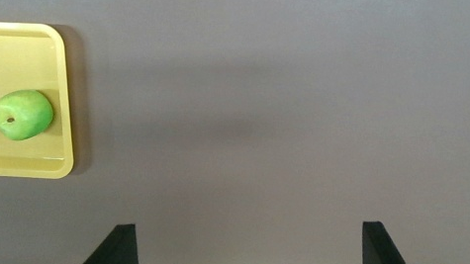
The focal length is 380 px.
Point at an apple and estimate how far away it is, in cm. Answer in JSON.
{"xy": [23, 113], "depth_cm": 59.1}
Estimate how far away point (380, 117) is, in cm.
63.2
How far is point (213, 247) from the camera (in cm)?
70.4
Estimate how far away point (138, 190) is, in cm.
68.7
